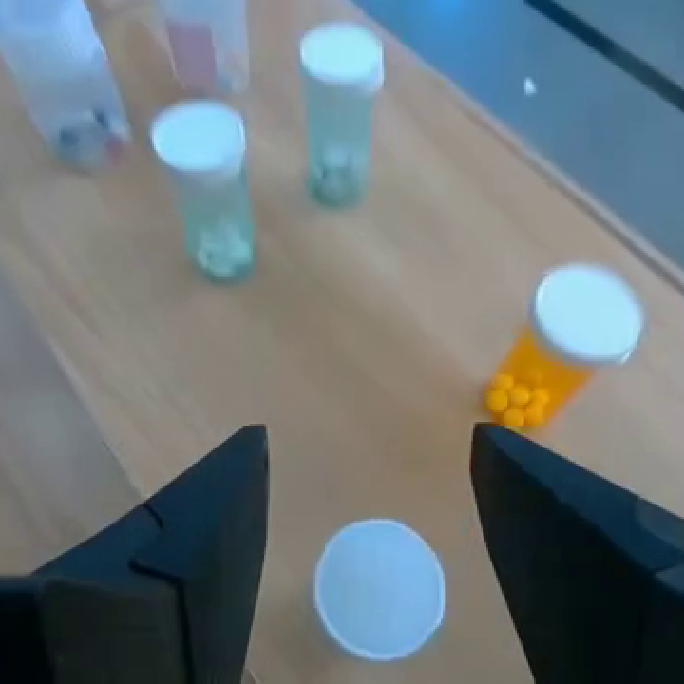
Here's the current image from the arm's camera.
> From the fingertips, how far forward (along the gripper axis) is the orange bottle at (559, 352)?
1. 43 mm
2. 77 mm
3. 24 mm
1
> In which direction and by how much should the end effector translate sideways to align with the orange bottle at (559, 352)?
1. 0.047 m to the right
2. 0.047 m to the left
1
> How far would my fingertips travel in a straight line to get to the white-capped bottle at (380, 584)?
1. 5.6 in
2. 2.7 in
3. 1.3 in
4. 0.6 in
3
